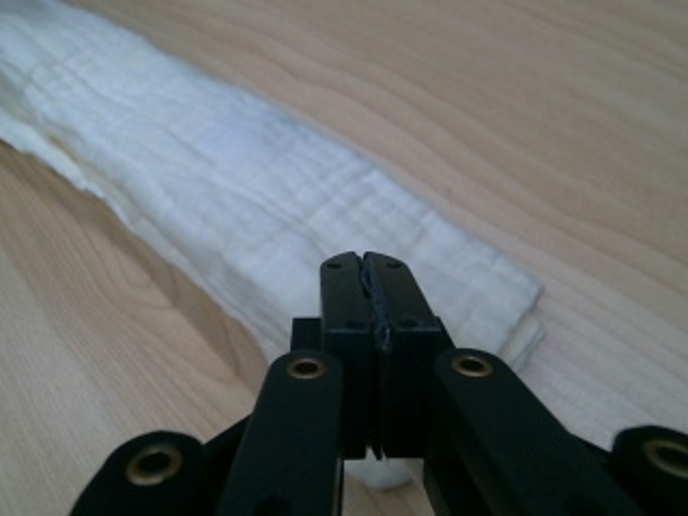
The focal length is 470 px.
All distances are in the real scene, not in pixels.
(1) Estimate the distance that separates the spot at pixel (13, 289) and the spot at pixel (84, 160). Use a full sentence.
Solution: In the real scene, the spot at pixel (13, 289) and the spot at pixel (84, 160) are separated by 2.2 inches, point to point.
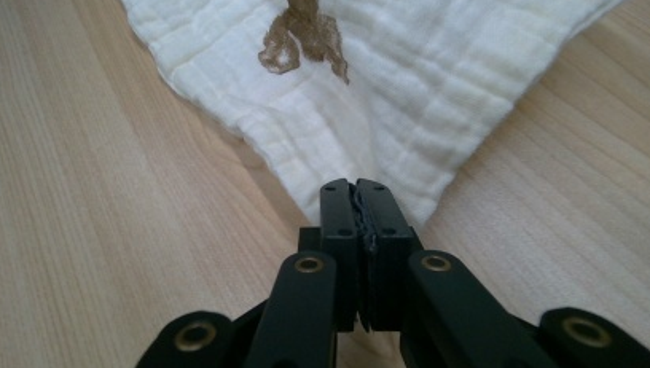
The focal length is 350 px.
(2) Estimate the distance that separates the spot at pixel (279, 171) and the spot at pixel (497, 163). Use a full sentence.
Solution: In the real scene, the spot at pixel (279, 171) and the spot at pixel (497, 163) are separated by 2.9 inches, point to point.
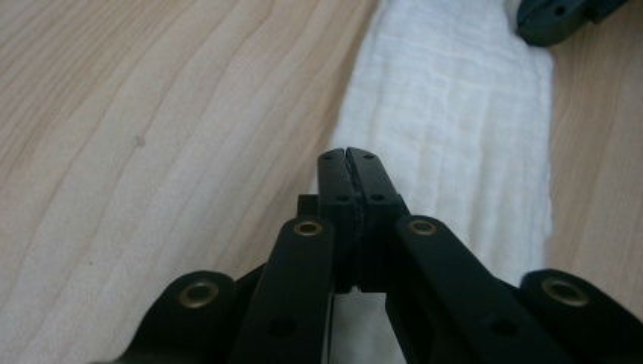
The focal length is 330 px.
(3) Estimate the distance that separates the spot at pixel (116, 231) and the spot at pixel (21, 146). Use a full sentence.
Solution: In the real scene, the spot at pixel (116, 231) and the spot at pixel (21, 146) are separated by 1.7 inches, point to point.
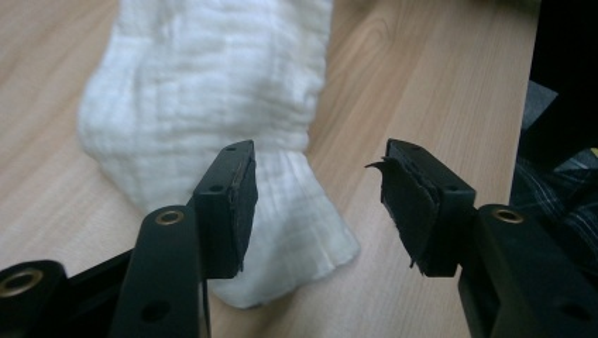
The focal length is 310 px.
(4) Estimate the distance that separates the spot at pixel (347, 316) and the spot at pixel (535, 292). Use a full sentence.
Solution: In the real scene, the spot at pixel (347, 316) and the spot at pixel (535, 292) are separated by 3.5 inches, point to point.
